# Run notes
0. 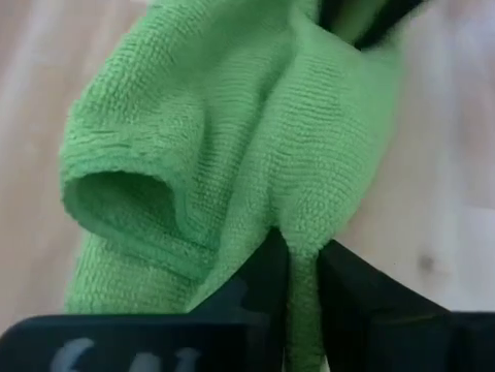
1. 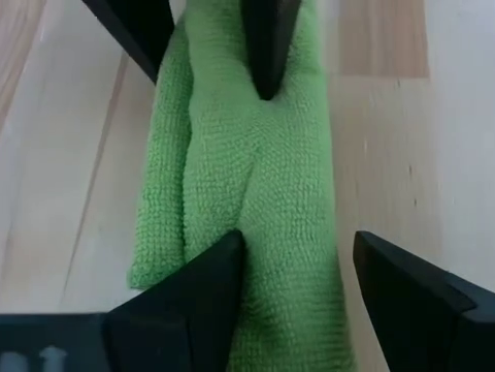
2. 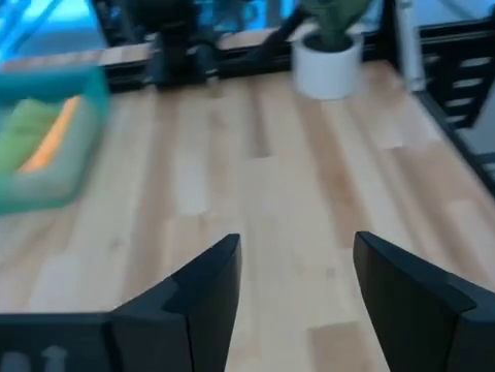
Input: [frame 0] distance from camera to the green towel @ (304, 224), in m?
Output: 0.097
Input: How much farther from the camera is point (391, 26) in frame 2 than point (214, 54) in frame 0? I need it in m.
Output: 0.435
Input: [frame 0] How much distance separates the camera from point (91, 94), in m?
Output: 0.100
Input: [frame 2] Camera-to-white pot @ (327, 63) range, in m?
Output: 0.479
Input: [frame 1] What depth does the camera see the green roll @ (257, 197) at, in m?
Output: 0.101
